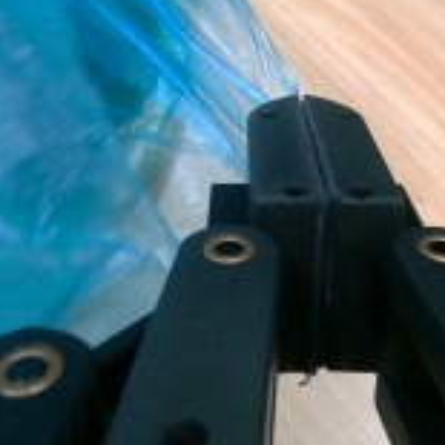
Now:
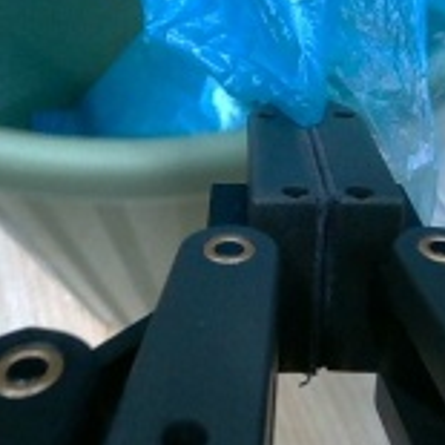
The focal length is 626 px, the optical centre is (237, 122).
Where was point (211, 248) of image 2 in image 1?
on the gripper
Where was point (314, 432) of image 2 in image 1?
out of view
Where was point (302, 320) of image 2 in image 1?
on the gripper
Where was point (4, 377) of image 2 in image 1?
on the gripper
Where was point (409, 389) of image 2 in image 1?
on the gripper
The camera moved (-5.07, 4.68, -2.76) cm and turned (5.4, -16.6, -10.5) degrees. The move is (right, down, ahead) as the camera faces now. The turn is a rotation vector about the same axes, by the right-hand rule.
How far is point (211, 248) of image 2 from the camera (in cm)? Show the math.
Match in image 1: it moves with the camera, so can't triangulate
Depth by eye ~ 7.3 cm
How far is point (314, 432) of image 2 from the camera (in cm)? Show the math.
Match in image 1: out of view, so can't triangulate
Depth by eye ~ 26.5 cm
